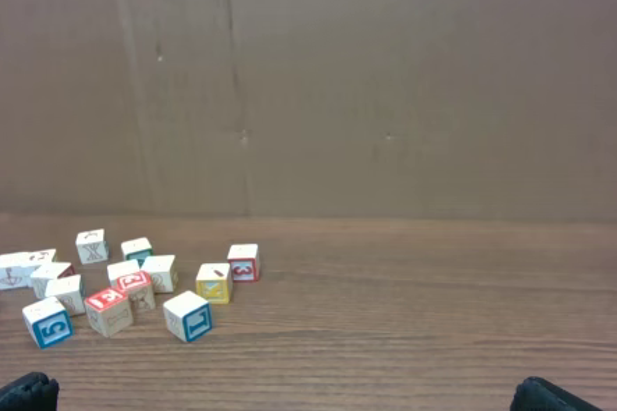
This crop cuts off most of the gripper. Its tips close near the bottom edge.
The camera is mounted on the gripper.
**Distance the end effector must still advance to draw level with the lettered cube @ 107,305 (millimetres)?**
269 millimetres

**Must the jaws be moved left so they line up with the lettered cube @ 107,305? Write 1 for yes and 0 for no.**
1

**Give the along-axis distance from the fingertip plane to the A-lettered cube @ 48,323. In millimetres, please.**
259 millimetres

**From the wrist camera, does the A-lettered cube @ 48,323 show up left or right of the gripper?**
left

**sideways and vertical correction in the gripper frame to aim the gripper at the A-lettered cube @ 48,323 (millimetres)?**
left: 225 millimetres and down: 169 millimetres

